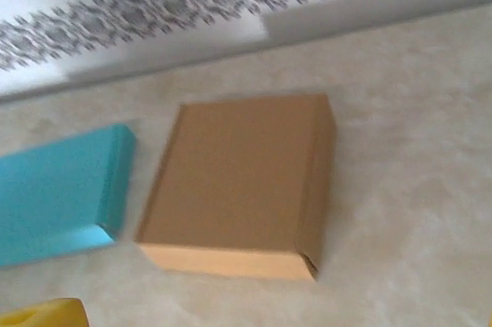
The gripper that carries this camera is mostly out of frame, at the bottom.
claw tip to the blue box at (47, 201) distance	428 millimetres.
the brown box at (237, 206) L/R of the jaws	Left.
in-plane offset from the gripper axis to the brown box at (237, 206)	Left 40 millimetres, then down 105 millimetres.
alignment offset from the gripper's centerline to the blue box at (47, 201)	Left 256 millimetres, then down 153 millimetres.
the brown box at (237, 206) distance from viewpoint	336 millimetres.
